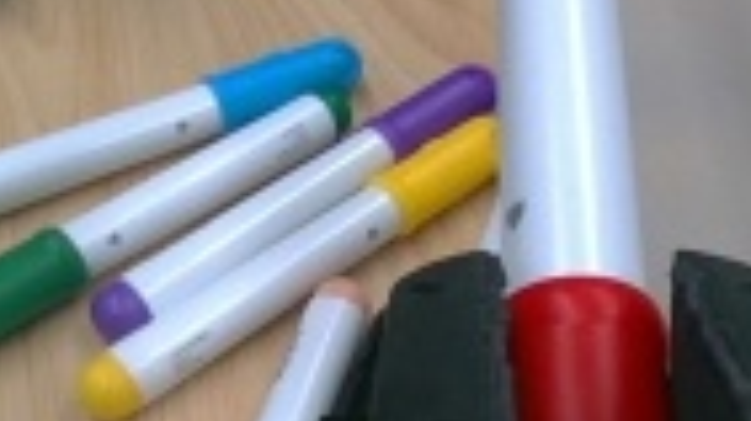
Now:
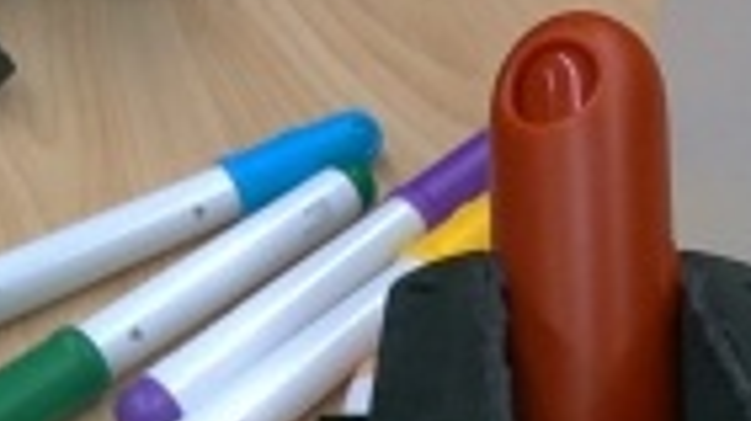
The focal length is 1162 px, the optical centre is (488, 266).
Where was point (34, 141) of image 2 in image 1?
[32, 41]
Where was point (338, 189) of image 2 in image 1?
[315, 114]
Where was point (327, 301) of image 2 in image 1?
[296, 221]
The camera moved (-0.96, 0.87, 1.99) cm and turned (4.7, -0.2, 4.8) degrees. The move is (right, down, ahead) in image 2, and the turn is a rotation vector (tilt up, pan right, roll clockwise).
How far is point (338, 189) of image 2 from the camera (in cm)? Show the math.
Match in image 1: (315, 114)
Lens distortion: small
With the camera's turn undone = (315, 114) rotated by (-4.7, 0.2, -4.8) degrees = (312, 225)
Shift in y = 225 - 189 = 36 px
Pixels from centre = 225 - 266 = -41 px
Depth = (focal length * move down - pixels from centre * move ahead) / shift = (1162 * 0.87 - (-41) * 1.99) / 36 = (1010.94 - (-81.59)) / 36 = 1092.53 / 36 = 30.3 cm
